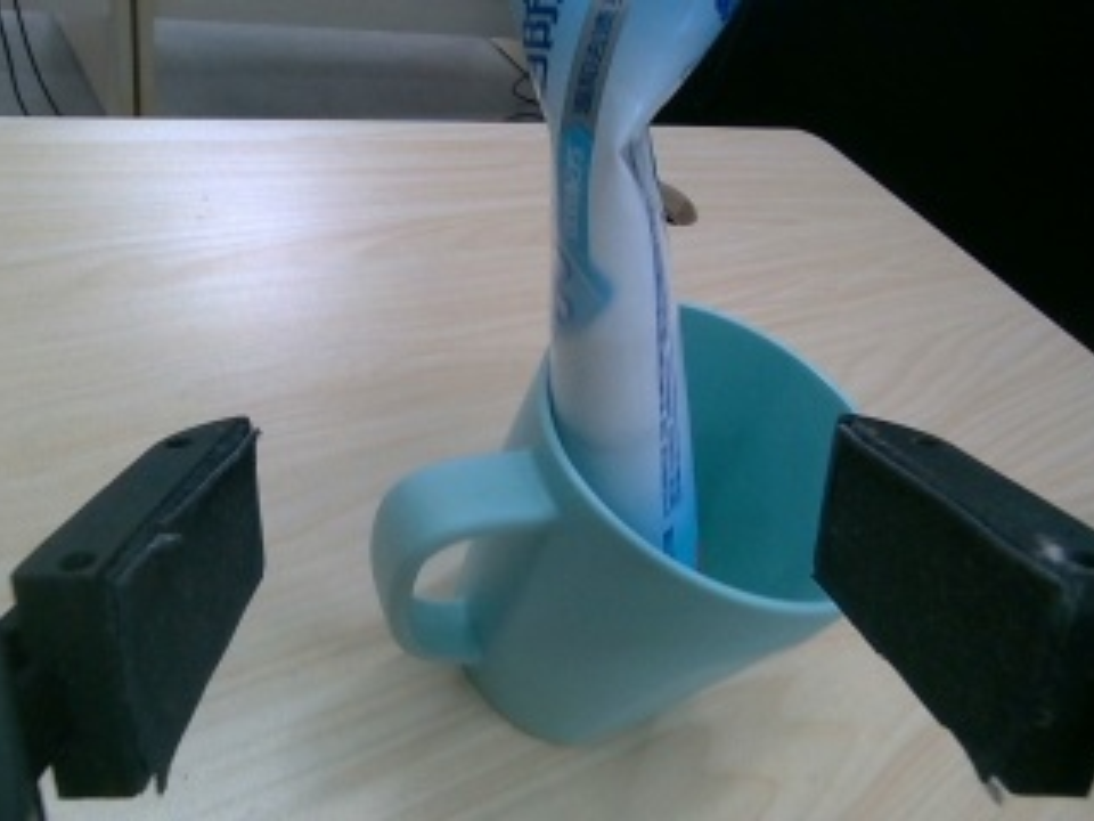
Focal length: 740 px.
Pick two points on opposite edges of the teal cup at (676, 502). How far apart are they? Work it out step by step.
Actual size ~ 12.1 cm
Edges: (401, 644), (836, 420)
Apparent size = sqrt((836 - 401)**2 + (644 - 420)**2) = 489 px
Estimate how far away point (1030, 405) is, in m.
0.420
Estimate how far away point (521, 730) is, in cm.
20.9
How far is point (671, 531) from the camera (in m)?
0.157
